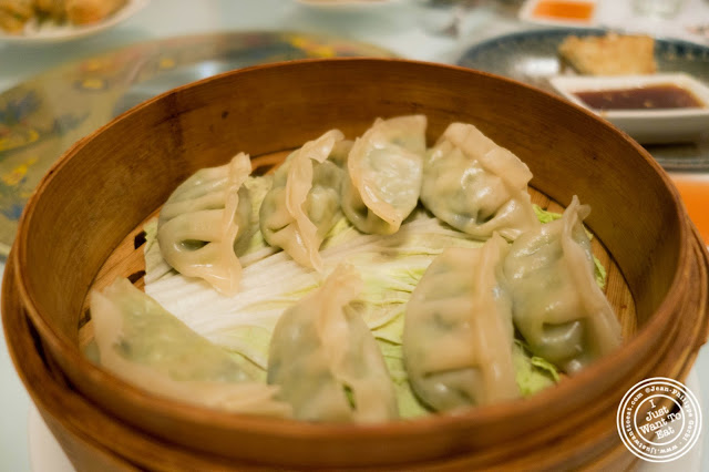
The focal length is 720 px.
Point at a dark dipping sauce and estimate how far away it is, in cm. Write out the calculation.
Location: (641, 98)
Endpoints: (574, 94), (706, 105)
Size in pixels = sqrt((706 - 574)**2 + (105 - 94)**2) = 132 px
Physical size ~ 8.1 cm
Distance from the camera = focal length * physical size / size in pixels = 720 * 8.1 / 132 = 44.2 cm
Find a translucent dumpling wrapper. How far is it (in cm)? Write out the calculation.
Location: (173, 356)
Endpoints: (91, 307), (288, 416)
Size in pixels = sqrt((288 - 91)**2 + (416 - 307)**2) = 225 px
Physical size ~ 7.0 cm
Distance from the camera = focal length * physical size / size in pixels = 720 * 7.0 / 225 = 22.4 cm
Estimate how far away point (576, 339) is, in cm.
24.2
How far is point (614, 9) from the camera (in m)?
0.612
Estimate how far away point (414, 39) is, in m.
0.560
